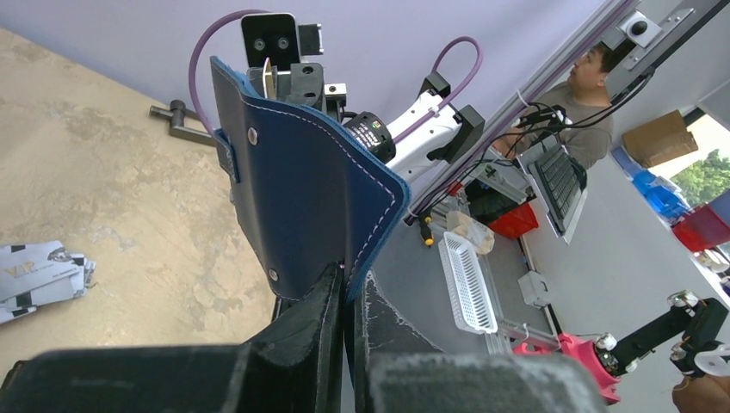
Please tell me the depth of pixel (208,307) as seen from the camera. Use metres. Close to 0.572 metres.
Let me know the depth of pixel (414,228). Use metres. 0.999 metres from the camera.
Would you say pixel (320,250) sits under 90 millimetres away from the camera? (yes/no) No.
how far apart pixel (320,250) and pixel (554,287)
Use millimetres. Best guess: 2948 millimetres.
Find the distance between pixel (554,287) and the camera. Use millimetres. 2699 millimetres.
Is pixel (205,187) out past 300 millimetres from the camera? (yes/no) Yes.
